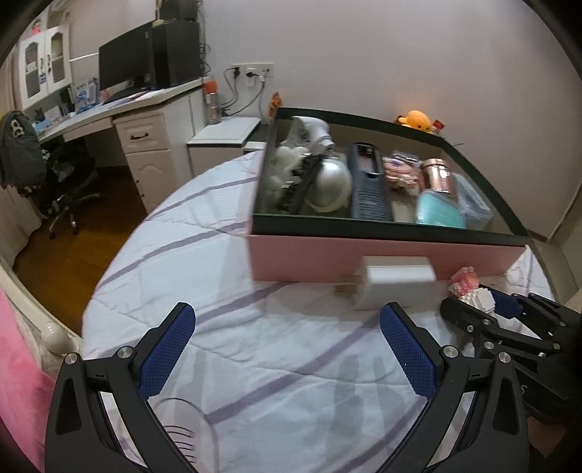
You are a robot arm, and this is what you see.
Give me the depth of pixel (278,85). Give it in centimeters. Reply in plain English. It's roughly 104.8 cm from the lens.
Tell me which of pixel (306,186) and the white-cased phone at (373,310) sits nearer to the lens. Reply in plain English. I don't see a white-cased phone.
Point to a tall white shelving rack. No tall white shelving rack in view, so I can't say.
